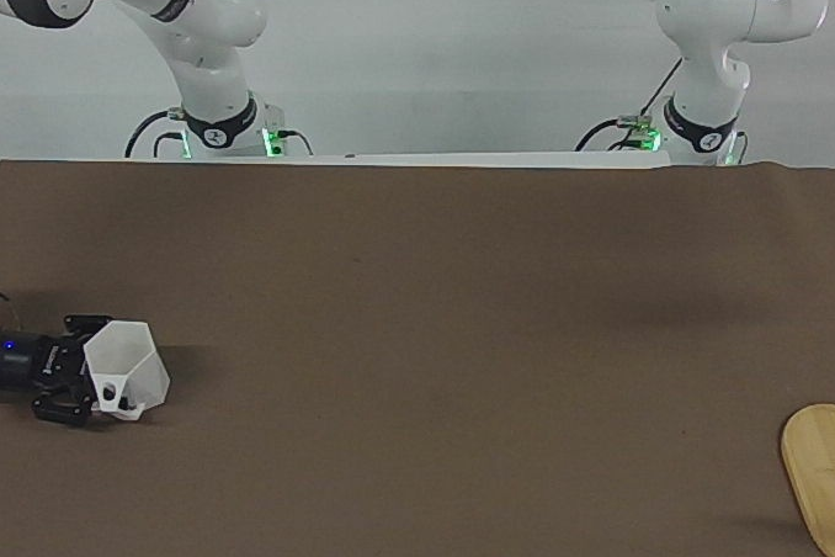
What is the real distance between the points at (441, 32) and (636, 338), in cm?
101.0
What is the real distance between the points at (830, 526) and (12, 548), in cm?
94.7
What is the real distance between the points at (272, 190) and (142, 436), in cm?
44.8
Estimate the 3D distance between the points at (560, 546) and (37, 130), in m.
1.740
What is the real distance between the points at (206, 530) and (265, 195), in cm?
54.4
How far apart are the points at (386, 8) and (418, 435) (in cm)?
111.2
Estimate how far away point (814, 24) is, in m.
1.130
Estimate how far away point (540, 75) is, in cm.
185.3
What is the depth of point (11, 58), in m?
1.753
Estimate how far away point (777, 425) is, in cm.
97.4
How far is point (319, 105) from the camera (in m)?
1.913
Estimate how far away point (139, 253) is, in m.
1.129
